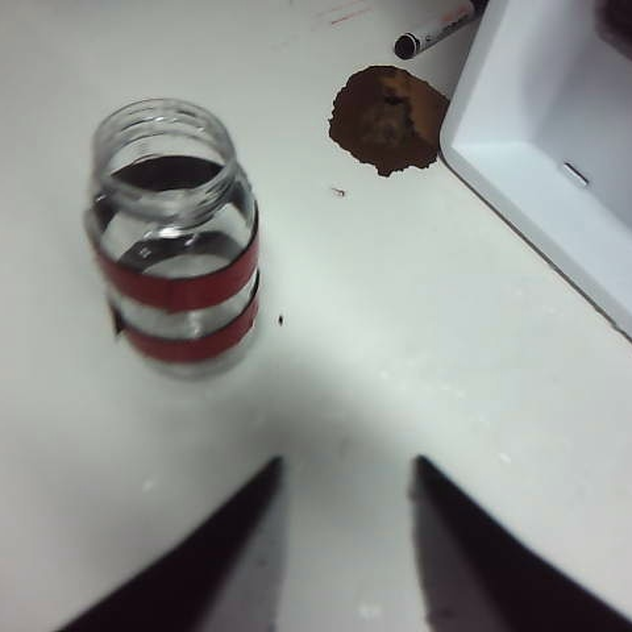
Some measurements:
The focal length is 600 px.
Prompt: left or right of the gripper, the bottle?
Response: left

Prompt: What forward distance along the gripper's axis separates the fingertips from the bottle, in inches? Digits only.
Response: 4.9

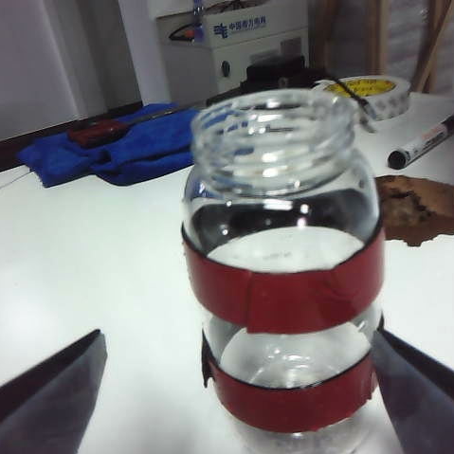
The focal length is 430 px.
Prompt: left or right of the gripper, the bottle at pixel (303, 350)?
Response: right

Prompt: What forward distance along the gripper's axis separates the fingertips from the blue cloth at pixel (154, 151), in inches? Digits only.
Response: 13.2

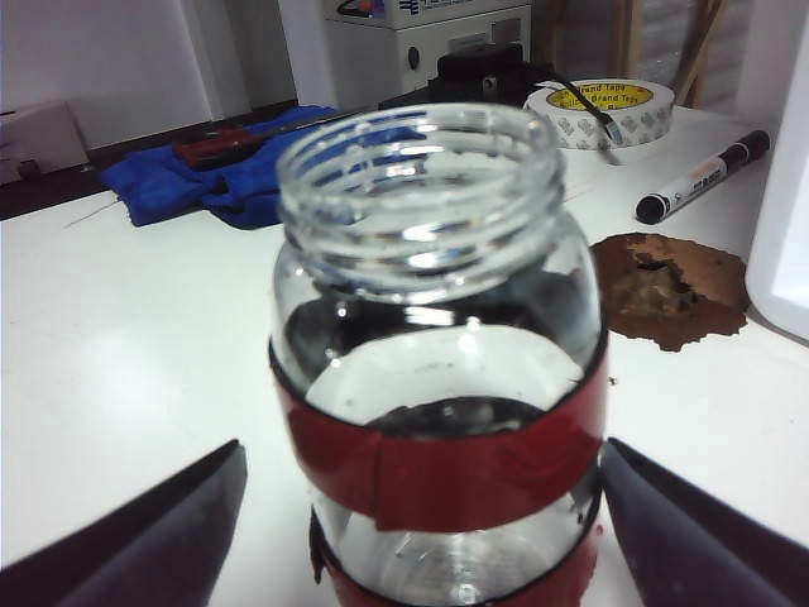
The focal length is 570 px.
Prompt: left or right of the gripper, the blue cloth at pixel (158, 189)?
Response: left

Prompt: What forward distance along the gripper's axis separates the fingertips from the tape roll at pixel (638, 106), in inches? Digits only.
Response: 15.8

